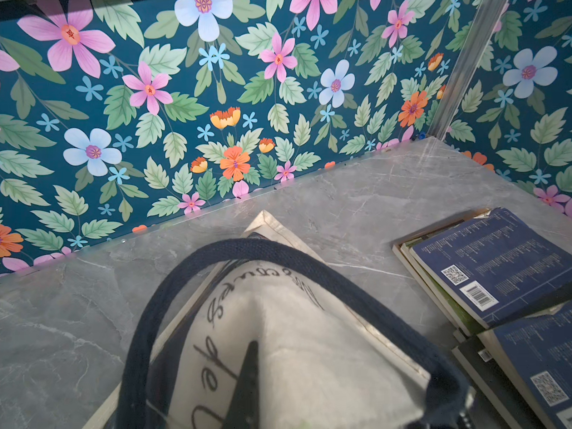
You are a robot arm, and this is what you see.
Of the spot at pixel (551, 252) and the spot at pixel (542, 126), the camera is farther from the spot at pixel (542, 126).
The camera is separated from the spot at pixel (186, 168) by 50 centimeters.
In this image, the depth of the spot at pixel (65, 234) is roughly 47 centimeters.
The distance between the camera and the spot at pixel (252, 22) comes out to 40 centimeters.
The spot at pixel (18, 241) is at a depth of 44 centimeters.
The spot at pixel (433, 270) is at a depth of 39 centimeters.
